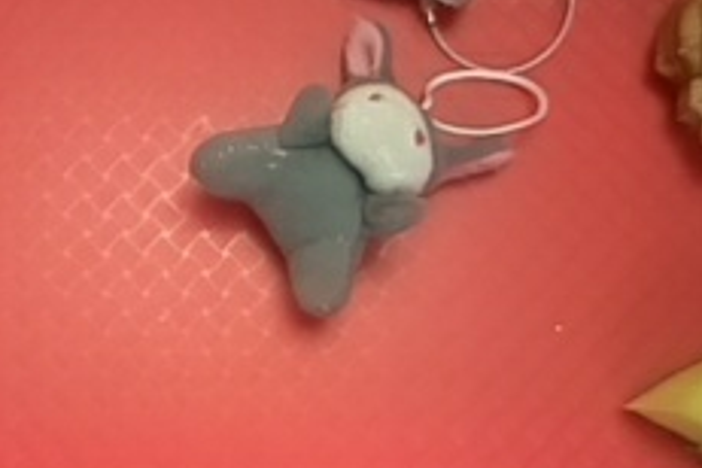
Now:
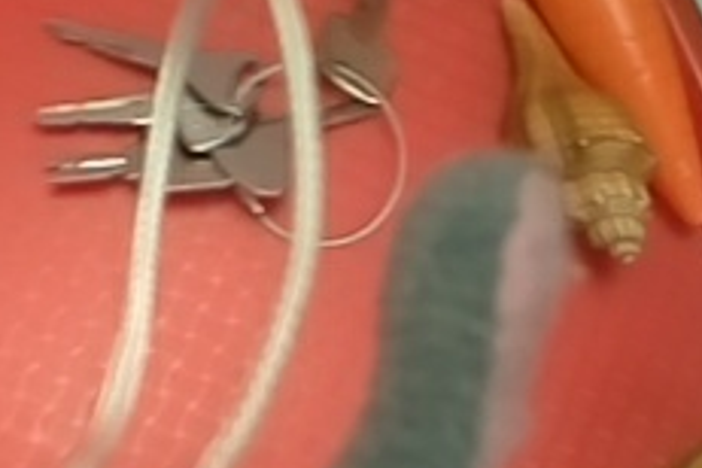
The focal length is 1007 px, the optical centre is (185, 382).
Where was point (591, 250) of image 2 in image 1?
[699, 145]
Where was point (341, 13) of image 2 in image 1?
out of view
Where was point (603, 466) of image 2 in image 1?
[649, 332]
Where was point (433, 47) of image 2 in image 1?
out of view
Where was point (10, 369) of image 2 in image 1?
[185, 81]
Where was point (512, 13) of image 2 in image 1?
out of view
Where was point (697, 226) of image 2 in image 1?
out of view
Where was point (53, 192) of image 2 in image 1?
out of view
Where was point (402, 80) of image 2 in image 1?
out of view
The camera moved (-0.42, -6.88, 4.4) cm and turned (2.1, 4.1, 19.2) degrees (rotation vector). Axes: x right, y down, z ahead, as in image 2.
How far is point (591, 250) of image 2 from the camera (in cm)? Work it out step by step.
Same point in image 1: (699, 145)
Lens distortion: too large to triangulate
Depth ≈ 27.5 cm
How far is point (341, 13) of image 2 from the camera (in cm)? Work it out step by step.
Same point in image 1: out of view, so can't triangulate
Depth ≈ 27.6 cm
